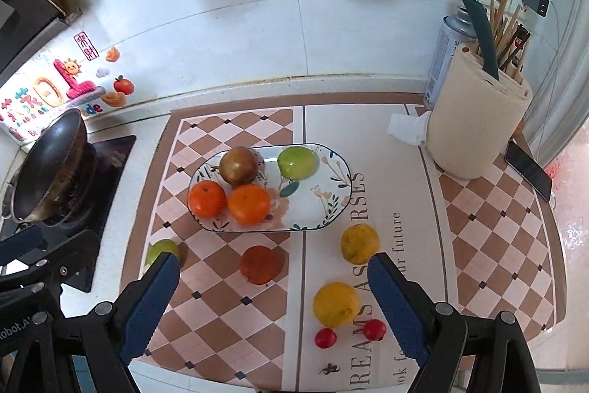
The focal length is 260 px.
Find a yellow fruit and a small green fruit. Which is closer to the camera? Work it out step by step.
Yellow fruit: pixel (335, 302), depth ≈ 28.2 cm
Small green fruit: pixel (298, 162), depth ≈ 39.9 cm
Compare the depths: 28.2 < 39.9
Answer: yellow fruit
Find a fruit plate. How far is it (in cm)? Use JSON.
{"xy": [305, 204], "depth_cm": 41.1}
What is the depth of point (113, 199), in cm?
50.4
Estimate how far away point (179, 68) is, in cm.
50.1
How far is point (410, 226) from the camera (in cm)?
36.6
